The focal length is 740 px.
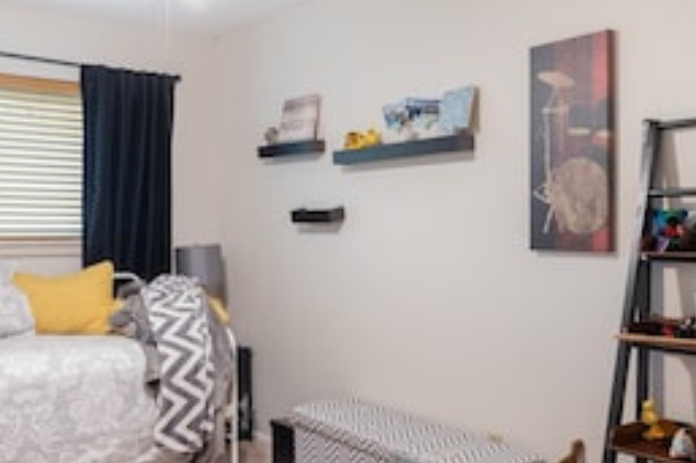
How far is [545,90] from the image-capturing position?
280 centimetres

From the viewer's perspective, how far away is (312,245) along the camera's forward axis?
12.7ft

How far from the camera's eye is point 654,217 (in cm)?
245

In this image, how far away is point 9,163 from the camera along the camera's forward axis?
380cm

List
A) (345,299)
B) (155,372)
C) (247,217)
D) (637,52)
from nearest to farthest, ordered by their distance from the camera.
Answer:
(637,52) → (155,372) → (345,299) → (247,217)

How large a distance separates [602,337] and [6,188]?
9.82ft

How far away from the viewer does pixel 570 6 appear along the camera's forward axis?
109 inches

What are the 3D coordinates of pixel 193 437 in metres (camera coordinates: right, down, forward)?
(-0.68, 0.88, 3.09)

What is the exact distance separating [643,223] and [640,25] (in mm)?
663

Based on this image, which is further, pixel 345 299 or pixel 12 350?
pixel 345 299

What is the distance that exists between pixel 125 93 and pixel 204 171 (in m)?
0.70

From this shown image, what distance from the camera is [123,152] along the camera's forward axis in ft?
13.5

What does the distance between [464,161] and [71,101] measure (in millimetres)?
2264

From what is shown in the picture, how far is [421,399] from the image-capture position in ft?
10.8

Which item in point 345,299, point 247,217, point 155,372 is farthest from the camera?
point 247,217

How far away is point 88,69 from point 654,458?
3297 millimetres

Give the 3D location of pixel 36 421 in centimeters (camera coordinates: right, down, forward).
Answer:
(-122, 74, 271)

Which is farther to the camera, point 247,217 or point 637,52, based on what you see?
point 247,217

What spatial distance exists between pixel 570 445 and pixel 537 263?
0.66m

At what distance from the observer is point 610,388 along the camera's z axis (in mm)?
2615

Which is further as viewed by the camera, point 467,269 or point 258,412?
point 258,412

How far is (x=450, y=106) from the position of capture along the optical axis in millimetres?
3096

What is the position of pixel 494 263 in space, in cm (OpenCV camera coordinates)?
(55, 13, 300)
